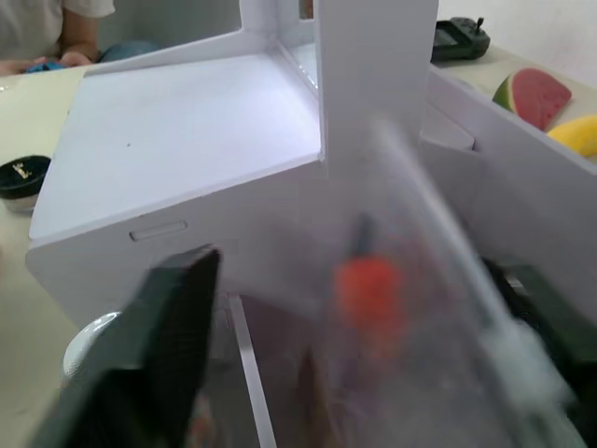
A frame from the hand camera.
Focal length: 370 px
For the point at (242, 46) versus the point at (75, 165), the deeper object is the point at (242, 46).
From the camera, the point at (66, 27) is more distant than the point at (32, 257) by 83 centimetres.
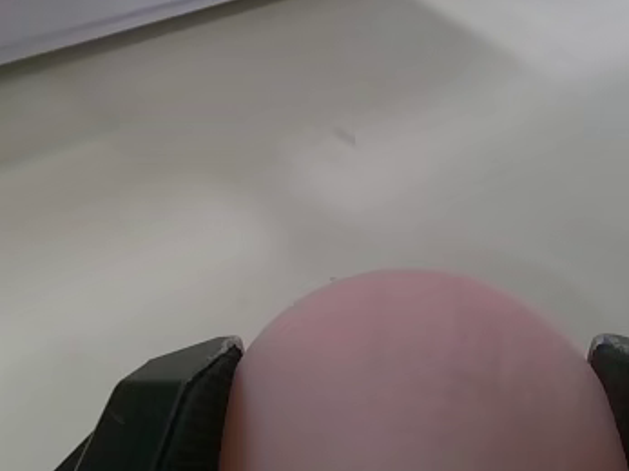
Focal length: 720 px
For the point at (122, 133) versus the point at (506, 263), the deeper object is the point at (122, 133).
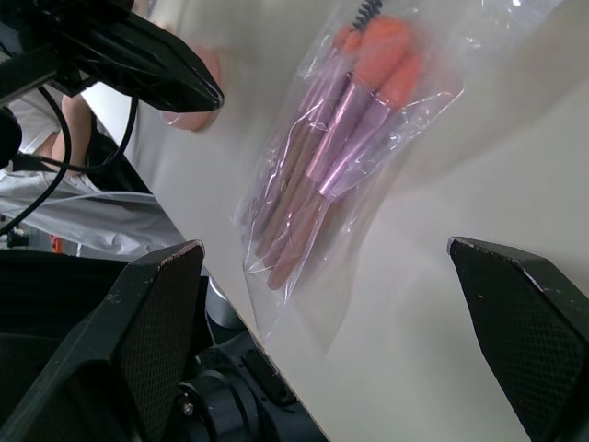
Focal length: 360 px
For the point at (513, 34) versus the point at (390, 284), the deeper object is the point at (390, 284).
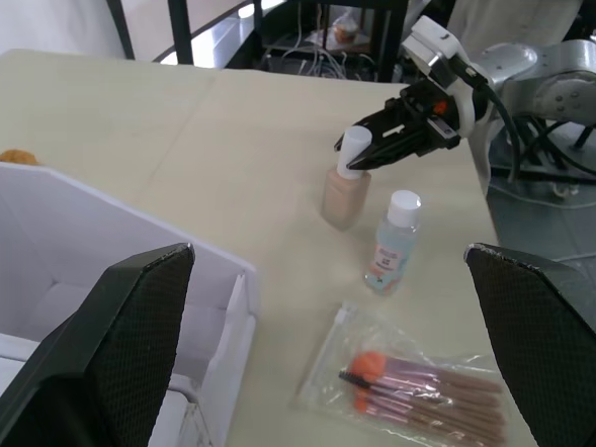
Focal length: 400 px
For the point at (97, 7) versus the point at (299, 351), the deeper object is the point at (97, 7).
